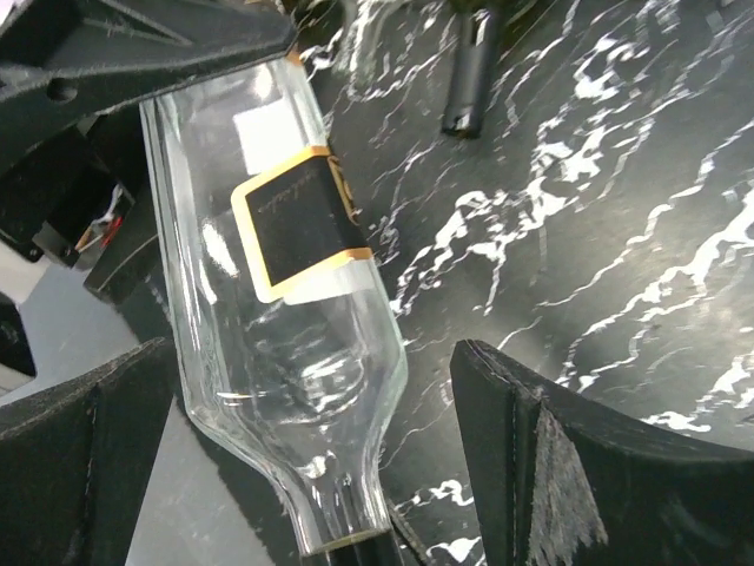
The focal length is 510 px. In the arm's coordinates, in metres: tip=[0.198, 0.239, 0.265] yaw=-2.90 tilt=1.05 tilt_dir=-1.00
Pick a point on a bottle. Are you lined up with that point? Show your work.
Bottle: at (291, 348)
Going straight down, the gripper lands at: (315, 348)
Offset right in the image ≈ -0.005 m
Offset up in the image ≈ 0.000 m
Image right, in the arm's axes = (cos(yaw), sin(yaw)) = (cos(-2.90), sin(-2.90)) = (-0.971, -0.239)
Image up, in the arm's axes = (-sin(yaw), cos(yaw)) = (0.239, -0.971)
Move = offset right · image right + offset up · image up = -0.005 · (-0.971, -0.239) + 0.000 · (0.239, -0.971) = (0.005, 0.001) m
New position = tip + move = (0.198, 0.239) + (0.005, 0.001) = (0.203, 0.240) m
Length of the move = √(0.005² + 0.001²) = 0.005 m
Lined up (within 0.02 m)? 0.005 < 0.02, so yes
